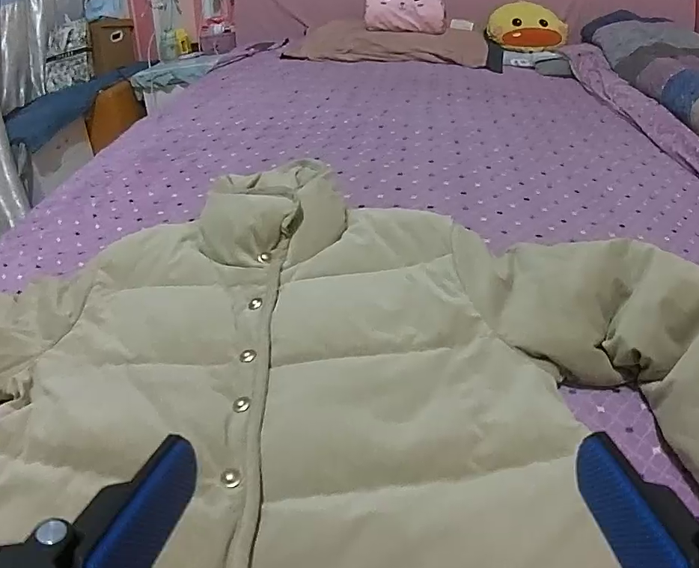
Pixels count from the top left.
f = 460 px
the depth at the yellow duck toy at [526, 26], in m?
1.344

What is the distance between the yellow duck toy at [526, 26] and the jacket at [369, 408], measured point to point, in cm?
153.1

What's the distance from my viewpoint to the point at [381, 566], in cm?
24.1

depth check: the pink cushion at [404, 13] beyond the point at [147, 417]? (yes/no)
yes

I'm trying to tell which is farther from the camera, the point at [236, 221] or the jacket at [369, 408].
point at [236, 221]

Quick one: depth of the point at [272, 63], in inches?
54.0

